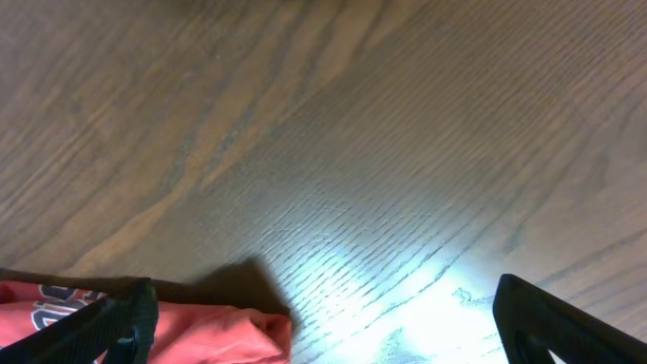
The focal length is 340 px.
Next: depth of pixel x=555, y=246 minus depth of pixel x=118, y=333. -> 17.5 centimeters.
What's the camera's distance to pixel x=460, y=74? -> 22.9 centimeters.
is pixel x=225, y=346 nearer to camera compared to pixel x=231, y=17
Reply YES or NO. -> NO.
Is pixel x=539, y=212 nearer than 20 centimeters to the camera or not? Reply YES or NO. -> NO.
